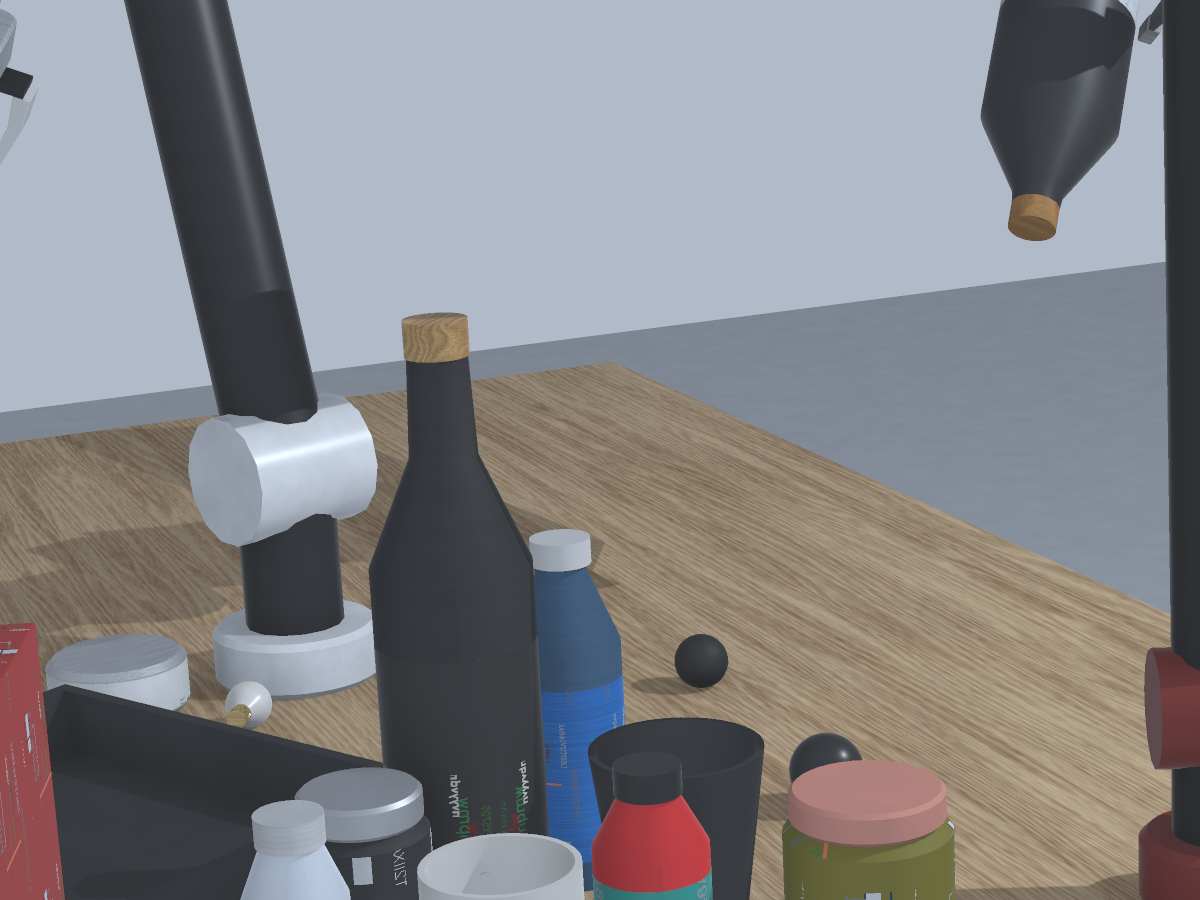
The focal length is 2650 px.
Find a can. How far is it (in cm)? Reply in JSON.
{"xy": [125, 669], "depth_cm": 158.3}
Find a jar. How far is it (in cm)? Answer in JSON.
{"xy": [373, 829], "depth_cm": 115.8}
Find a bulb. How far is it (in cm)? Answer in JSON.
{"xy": [248, 705], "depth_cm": 155.8}
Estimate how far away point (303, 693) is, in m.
1.62
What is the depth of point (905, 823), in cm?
113.3
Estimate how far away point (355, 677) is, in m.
1.63
